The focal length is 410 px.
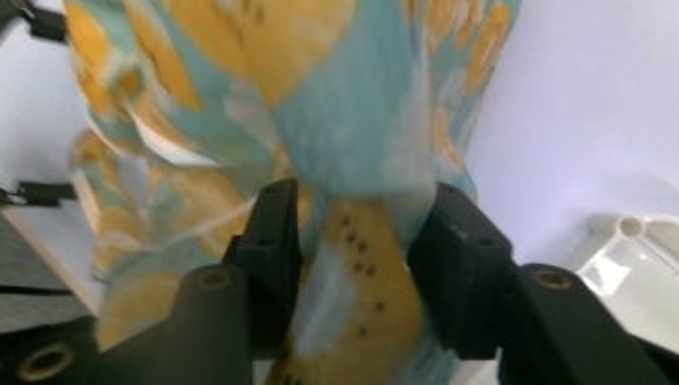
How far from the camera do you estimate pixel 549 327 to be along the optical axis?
0.062 meters

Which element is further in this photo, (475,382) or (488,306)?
(475,382)

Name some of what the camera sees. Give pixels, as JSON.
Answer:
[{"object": "bag", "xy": [317, 54]}]

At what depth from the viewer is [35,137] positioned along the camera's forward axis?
339 millimetres

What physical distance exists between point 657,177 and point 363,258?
303 millimetres

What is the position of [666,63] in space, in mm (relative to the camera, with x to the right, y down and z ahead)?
(227, -90, 295)

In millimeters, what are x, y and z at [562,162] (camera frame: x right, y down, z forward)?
(158, -22, 300)

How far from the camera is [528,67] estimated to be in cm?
30.4

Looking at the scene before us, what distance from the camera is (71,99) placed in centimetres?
33.4

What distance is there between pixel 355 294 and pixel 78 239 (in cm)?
33.6

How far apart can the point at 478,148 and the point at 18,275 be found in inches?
48.90

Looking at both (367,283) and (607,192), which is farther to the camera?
(607,192)

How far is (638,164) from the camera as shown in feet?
0.970

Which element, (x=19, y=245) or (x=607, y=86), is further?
(x=19, y=245)

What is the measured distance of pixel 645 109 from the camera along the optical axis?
0.296 m

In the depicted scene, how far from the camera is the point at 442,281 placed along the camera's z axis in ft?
0.288

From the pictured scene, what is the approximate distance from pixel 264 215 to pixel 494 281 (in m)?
0.048

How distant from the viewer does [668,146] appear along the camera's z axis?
294mm
